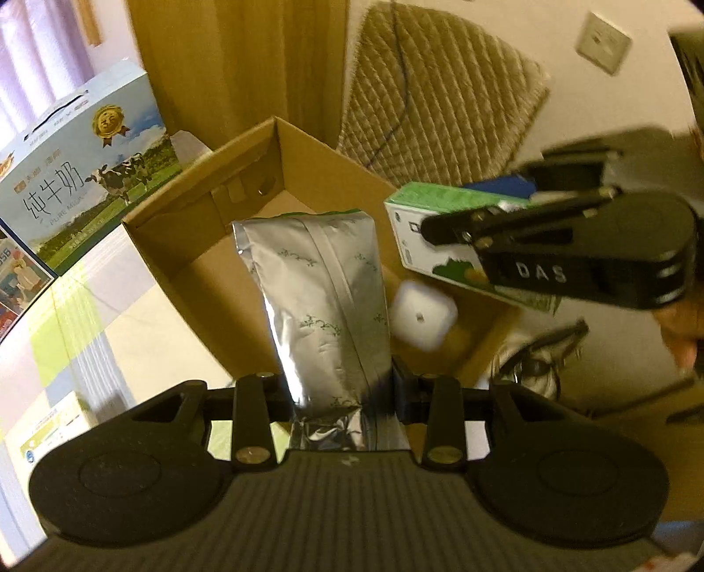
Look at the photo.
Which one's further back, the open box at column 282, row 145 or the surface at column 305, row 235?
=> The open box at column 282, row 145
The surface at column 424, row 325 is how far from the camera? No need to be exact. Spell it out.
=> Thirteen inches
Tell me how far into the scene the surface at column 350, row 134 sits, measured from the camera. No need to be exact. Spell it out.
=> Thirty-one inches
